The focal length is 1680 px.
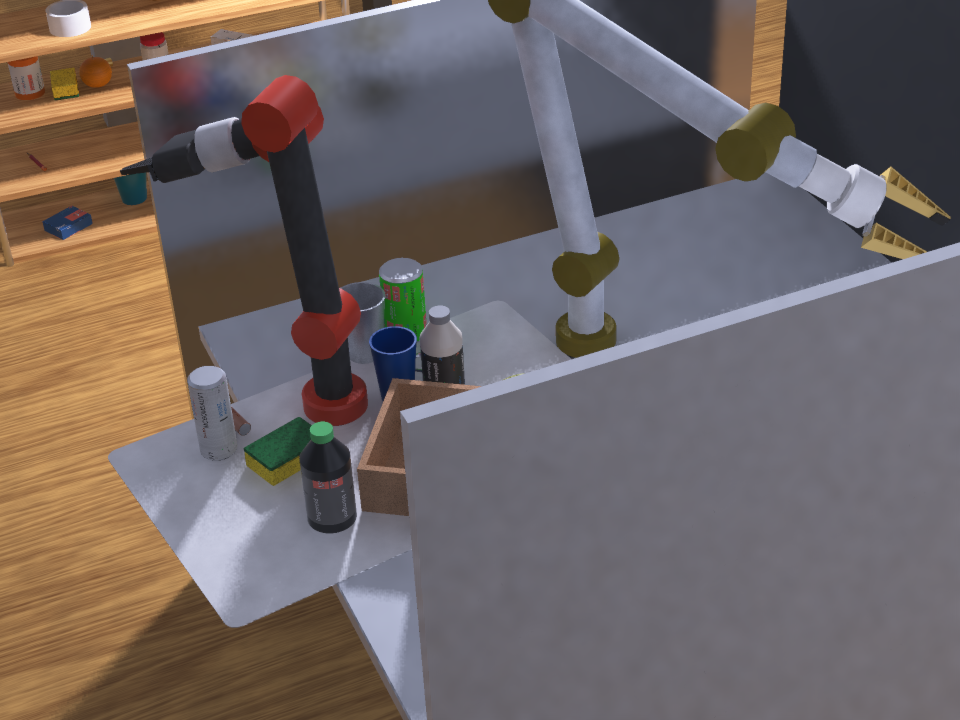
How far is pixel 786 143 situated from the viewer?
2027mm

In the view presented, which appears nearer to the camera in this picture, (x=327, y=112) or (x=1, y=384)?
(x=327, y=112)

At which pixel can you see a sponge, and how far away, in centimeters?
[279,451], 232.7 centimeters

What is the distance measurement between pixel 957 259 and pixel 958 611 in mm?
566

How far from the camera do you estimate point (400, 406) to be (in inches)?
94.40

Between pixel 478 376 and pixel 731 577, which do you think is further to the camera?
pixel 478 376

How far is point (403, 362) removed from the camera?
7.858 ft

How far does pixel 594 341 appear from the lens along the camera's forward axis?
2.50 meters

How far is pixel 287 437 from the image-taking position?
235.1 cm

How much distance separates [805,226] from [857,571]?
0.94 meters

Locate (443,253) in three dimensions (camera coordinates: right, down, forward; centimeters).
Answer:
(-6.4, -18.6, 292.7)

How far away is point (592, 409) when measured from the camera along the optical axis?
1658 millimetres

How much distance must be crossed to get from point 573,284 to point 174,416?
1.28 m

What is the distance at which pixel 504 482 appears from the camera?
1663 millimetres

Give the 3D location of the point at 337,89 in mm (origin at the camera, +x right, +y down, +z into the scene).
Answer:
(-226, -429, 2663)

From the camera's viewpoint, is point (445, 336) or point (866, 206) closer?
point (866, 206)

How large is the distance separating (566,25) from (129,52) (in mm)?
2405

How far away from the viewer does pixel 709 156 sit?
10.024ft
